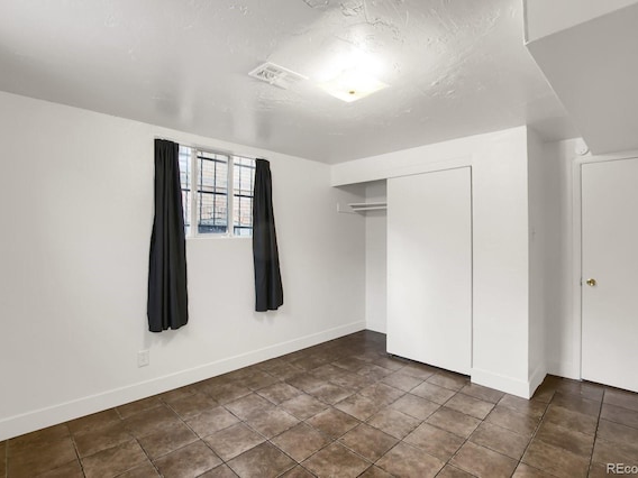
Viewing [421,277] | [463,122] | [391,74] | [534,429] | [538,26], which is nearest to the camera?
[538,26]

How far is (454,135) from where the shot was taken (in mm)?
3396

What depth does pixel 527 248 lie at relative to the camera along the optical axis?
9.99 ft

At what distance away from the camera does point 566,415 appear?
8.90 feet

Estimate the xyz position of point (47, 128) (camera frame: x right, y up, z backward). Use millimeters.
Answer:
(-2063, 842, -2632)

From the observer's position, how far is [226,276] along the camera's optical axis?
368 cm

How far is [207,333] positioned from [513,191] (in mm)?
3241

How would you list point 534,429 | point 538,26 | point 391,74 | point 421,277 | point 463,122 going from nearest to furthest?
point 538,26
point 391,74
point 534,429
point 463,122
point 421,277

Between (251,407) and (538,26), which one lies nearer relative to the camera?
(538,26)

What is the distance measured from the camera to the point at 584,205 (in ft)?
11.0

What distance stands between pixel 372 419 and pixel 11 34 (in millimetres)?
3257

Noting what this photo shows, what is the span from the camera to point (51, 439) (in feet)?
7.97

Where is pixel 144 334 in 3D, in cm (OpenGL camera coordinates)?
(-156, -86, -308)

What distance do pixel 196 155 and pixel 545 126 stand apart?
330cm

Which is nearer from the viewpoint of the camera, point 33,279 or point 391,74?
point 391,74

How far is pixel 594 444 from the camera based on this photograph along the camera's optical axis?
2.32m

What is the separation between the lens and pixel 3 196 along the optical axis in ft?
8.09

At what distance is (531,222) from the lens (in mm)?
3147

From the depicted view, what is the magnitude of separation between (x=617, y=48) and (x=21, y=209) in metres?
3.57

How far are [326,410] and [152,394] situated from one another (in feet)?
5.21

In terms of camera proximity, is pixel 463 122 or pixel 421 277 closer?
pixel 463 122

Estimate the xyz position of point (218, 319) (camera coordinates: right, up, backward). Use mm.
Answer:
(-1047, -837, -3599)

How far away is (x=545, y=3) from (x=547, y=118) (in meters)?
2.01
